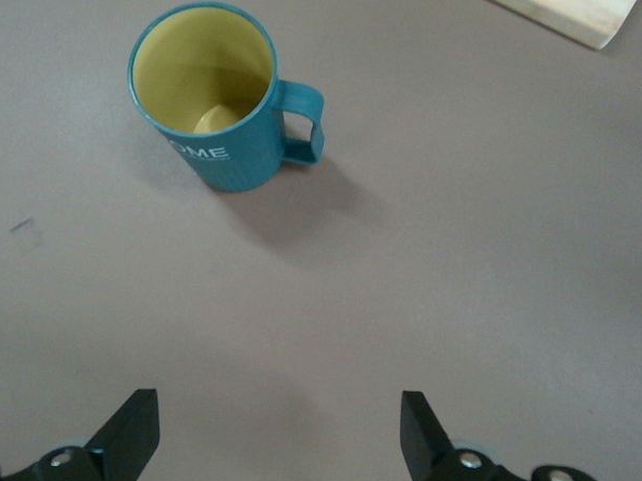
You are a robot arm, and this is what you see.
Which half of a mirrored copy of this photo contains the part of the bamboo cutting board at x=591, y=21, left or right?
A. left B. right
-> A
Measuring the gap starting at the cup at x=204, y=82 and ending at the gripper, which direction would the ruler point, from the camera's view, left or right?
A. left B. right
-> B
